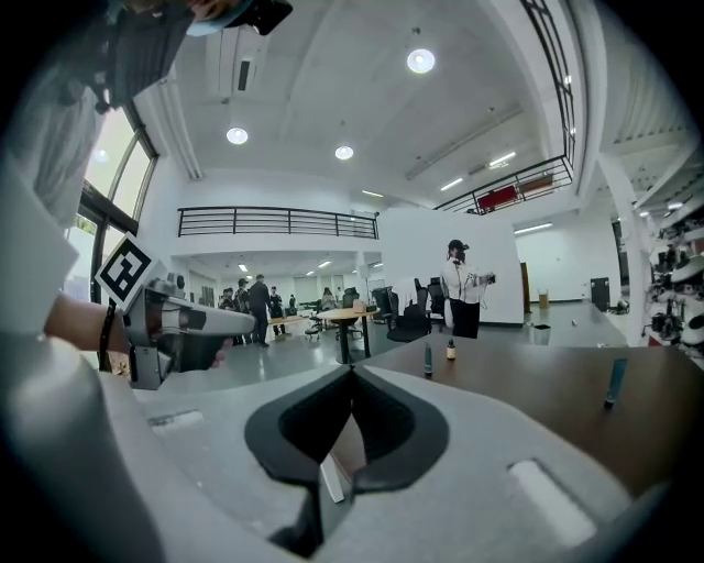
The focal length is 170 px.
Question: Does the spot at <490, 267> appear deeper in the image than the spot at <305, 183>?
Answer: no

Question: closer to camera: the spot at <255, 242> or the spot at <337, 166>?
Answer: The spot at <255, 242>, I think.

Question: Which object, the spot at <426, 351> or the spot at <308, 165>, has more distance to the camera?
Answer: The spot at <308, 165> is further away.

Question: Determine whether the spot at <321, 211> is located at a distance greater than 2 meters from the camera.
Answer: yes

